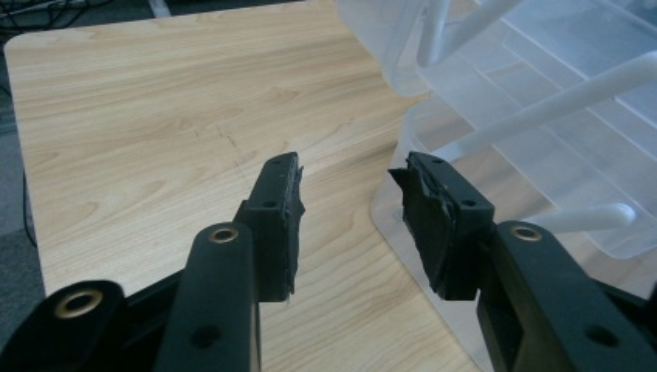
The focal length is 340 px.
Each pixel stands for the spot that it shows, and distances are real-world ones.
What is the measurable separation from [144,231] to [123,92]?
16.3 centimetres

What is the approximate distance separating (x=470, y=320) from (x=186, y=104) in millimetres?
321

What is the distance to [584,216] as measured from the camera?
15.4 centimetres

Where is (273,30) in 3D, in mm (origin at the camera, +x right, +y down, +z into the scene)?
(-72, -204, 438)

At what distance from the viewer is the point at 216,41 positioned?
404 millimetres

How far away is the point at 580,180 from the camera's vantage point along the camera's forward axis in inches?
6.06

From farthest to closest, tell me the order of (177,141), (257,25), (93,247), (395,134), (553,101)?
(257,25)
(395,134)
(177,141)
(93,247)
(553,101)

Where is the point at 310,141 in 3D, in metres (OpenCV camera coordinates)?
(-0.018, -0.044, 0.335)

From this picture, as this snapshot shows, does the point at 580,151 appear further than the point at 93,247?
No

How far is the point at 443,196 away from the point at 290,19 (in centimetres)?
44.8

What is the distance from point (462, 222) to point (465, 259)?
10mm

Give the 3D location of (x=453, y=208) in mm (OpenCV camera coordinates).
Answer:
(30, 5, 82)

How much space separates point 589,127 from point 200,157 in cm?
27.7

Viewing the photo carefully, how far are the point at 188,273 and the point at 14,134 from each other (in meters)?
1.360

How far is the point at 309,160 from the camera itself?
1.051 ft

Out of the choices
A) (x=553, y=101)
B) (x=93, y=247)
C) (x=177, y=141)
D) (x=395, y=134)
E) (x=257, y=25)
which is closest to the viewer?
(x=553, y=101)

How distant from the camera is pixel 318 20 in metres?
0.471

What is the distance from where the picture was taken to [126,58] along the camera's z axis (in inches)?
14.14

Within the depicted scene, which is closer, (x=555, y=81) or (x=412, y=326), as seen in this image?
(x=555, y=81)

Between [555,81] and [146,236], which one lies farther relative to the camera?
[146,236]

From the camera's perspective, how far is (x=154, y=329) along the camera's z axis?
0.209 ft

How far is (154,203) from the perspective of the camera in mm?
268

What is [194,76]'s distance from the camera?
36.1 centimetres
